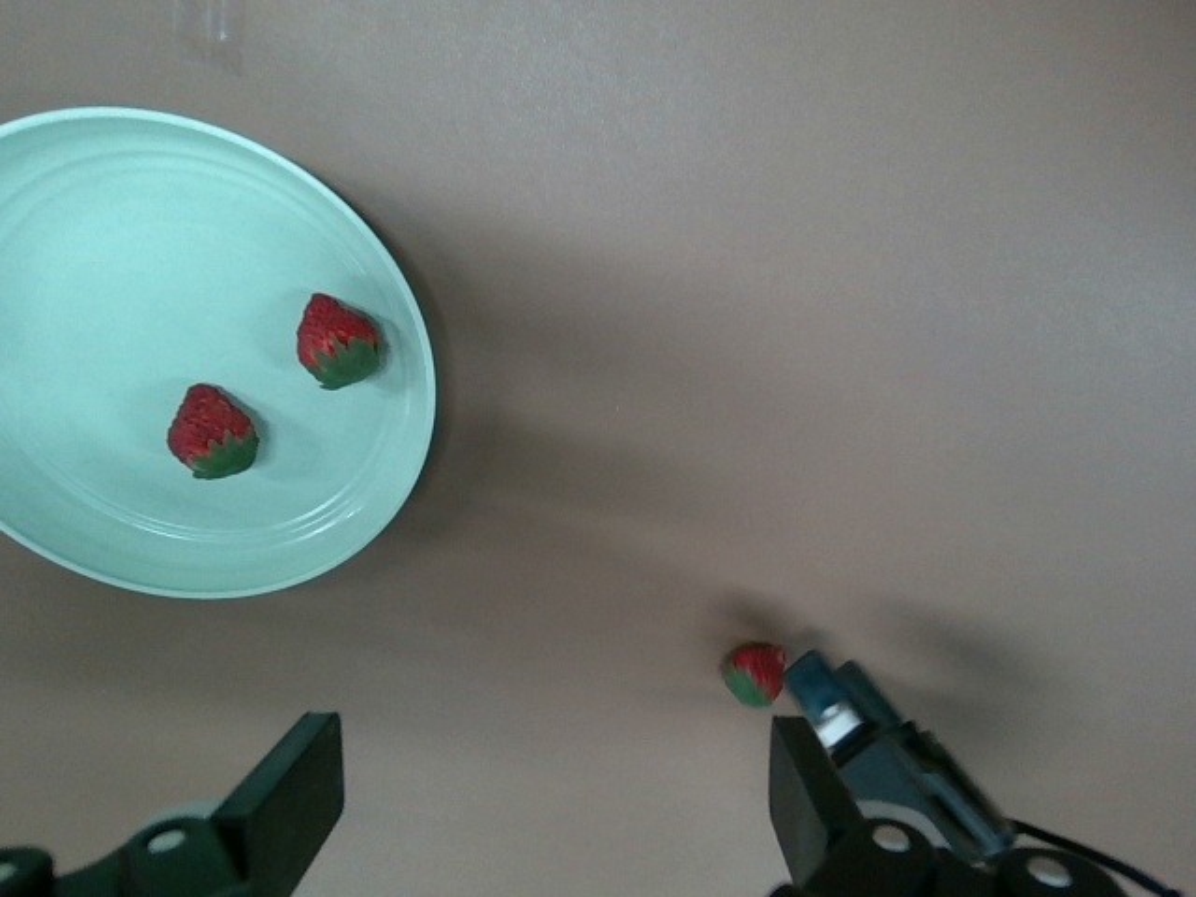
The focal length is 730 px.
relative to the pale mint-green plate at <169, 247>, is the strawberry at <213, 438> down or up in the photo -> Down.
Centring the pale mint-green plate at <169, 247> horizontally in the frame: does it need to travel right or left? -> Right.
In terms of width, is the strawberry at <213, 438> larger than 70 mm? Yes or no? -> No.
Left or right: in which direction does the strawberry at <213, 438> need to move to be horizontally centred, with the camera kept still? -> Right.
